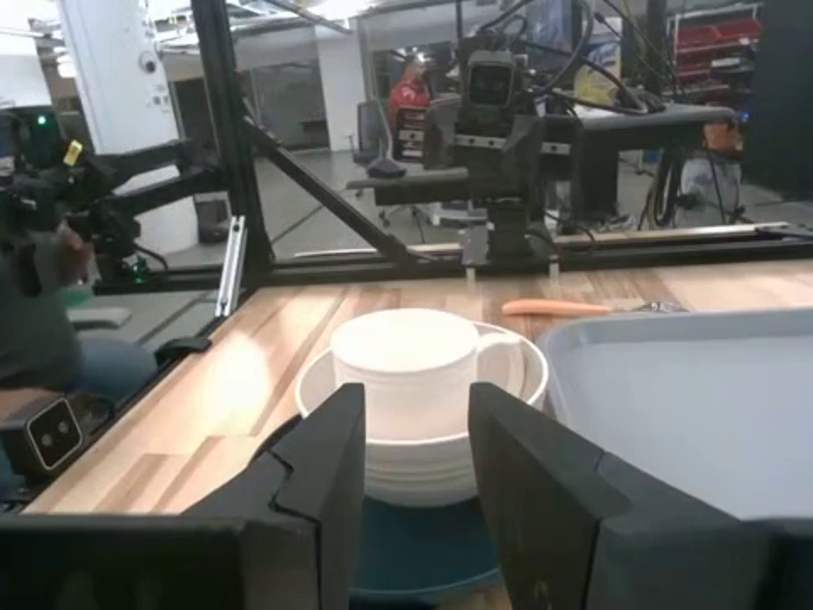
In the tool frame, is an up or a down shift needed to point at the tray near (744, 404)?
Down.
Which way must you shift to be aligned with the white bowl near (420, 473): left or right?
Right.
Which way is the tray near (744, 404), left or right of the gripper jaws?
Right.
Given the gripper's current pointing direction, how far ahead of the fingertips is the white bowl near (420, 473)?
13.9 cm.
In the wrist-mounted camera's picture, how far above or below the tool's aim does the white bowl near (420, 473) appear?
12.2 cm down.
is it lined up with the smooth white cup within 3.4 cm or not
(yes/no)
No.
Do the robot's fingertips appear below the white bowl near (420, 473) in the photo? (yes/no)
No.
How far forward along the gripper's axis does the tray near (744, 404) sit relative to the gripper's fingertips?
25.7 cm.
